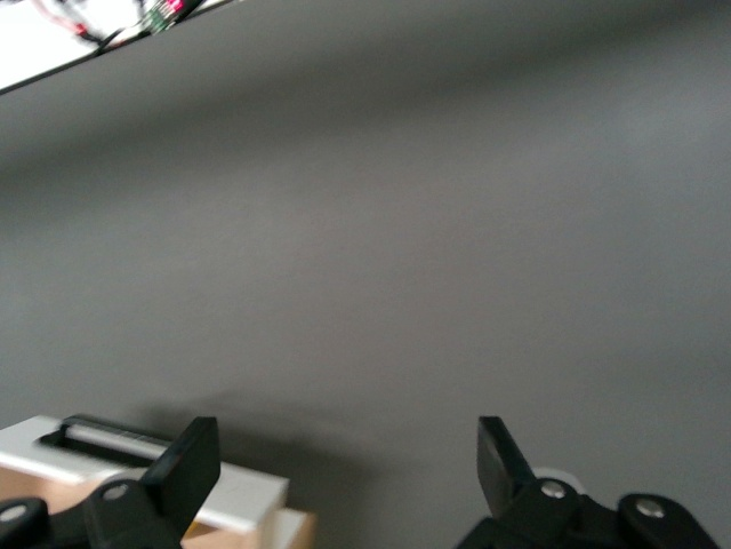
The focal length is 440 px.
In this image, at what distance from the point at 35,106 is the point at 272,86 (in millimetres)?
342

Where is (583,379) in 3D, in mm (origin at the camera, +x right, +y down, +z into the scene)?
(251, 120, 514)

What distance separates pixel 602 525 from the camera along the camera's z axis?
9.9cm

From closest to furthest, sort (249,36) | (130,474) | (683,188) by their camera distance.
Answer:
(130,474)
(683,188)
(249,36)

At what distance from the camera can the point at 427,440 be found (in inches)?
21.61

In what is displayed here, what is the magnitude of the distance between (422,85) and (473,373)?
0.347 meters

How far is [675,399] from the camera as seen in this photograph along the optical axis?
19.65 inches

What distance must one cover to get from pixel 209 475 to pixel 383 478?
46.6 centimetres

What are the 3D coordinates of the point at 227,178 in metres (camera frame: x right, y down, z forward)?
(-0.180, -0.124, 0.564)

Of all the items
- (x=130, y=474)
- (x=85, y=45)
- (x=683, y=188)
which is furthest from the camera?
(x=85, y=45)

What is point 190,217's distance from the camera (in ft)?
1.891

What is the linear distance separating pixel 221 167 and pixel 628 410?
57.5 centimetres

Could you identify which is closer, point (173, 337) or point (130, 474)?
point (130, 474)

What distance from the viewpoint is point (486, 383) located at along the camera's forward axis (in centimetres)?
53.2

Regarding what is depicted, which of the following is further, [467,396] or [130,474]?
[467,396]

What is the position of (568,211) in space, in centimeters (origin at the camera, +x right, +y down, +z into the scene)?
(22.8, -7.4, 50.2)

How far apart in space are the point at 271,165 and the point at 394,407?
34.0 cm

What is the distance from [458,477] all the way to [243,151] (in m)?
0.489

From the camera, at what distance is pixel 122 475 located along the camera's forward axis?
0.434 metres

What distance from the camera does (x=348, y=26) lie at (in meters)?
0.524

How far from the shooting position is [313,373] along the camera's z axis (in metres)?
0.566

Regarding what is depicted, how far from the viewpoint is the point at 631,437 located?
51.0 cm
